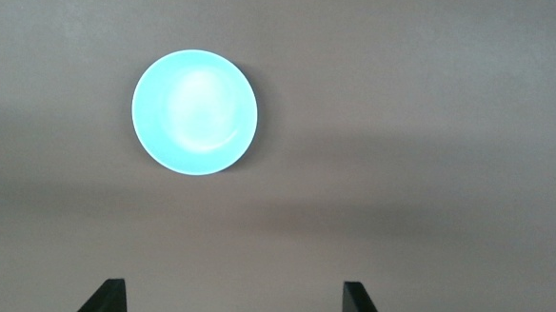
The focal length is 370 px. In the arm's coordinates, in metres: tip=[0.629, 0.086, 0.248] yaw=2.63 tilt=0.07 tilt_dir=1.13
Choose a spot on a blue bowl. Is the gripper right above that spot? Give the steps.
Blue bowl: pixel (195, 108)
Spot straight below the gripper: (249, 168)
Gap right in the picture ≈ -0.054 m
Gap up in the picture ≈ 0.067 m
Picture right, in the arm's axes = (cos(yaw), sin(yaw)) = (cos(2.63), sin(2.63)) = (-0.872, 0.490)
Picture up, in the arm's axes = (-sin(yaw), cos(yaw)) = (-0.490, -0.872)
Move = gap right × picture right + gap up × picture up = -0.054 × (-0.872, 0.490) + 0.067 × (-0.490, -0.872) = (0.014, -0.085) m
Target = tip + move = (0.629, 0.086) + (0.014, -0.085) = (0.643, 0.001) m
Length of the move = √(0.014² + (-0.085)²) = 0.086 m
Lined up (within 0.02 m)? 0.086 ≥ 0.02, so no
